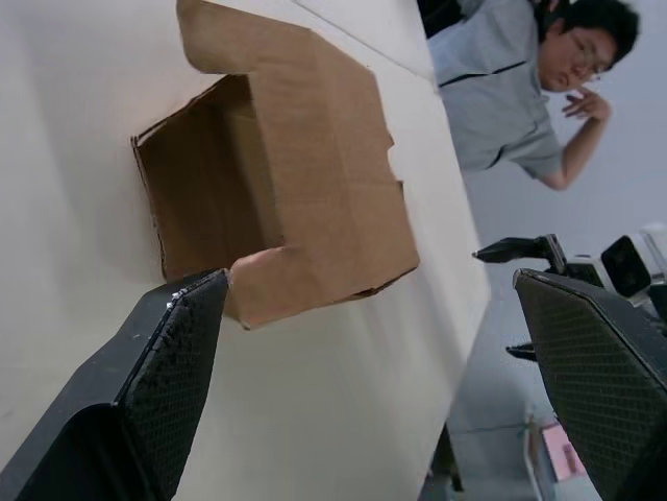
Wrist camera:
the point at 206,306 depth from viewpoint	8 cm.
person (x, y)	520,95
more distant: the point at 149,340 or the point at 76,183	The point at 76,183.
